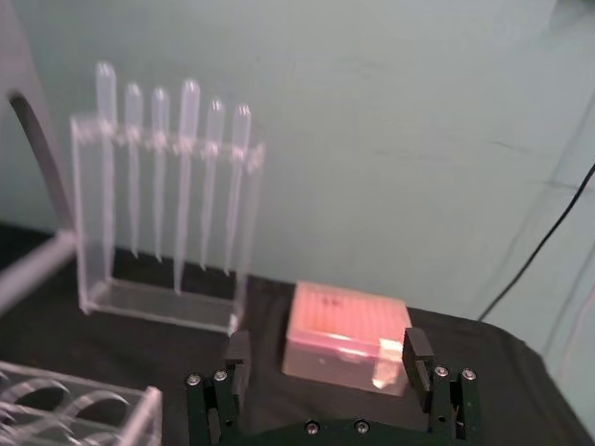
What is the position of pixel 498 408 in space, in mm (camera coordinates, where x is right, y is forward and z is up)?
(199, 372, -184)

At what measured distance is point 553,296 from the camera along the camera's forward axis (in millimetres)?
800

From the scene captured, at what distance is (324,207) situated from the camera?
76.8 cm

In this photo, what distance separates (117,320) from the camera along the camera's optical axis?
365mm

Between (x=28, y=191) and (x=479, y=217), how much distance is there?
0.959 m

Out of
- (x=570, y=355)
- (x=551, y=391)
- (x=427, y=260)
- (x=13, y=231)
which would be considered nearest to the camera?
(x=551, y=391)

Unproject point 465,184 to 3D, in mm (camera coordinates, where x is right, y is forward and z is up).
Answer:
(319, 716, 74)

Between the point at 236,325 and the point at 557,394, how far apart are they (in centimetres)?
35.4

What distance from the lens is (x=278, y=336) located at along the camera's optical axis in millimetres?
383

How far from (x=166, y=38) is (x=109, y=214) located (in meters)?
0.449

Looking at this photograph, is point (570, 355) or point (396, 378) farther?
point (570, 355)

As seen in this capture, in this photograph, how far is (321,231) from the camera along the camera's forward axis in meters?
0.793

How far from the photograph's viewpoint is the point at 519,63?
2.028 feet

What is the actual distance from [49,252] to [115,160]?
0.179m

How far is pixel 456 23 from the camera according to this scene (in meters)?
0.604

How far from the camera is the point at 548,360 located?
0.872 meters

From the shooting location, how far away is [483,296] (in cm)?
82.1

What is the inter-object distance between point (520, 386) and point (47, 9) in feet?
3.028

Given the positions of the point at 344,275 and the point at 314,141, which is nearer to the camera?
the point at 314,141

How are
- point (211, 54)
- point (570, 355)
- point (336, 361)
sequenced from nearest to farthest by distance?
point (336, 361) → point (211, 54) → point (570, 355)

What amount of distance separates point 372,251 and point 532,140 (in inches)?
14.08

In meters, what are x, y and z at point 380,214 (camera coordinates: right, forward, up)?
(0.166, 0.762, 0.016)

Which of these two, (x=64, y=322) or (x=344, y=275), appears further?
(x=344, y=275)
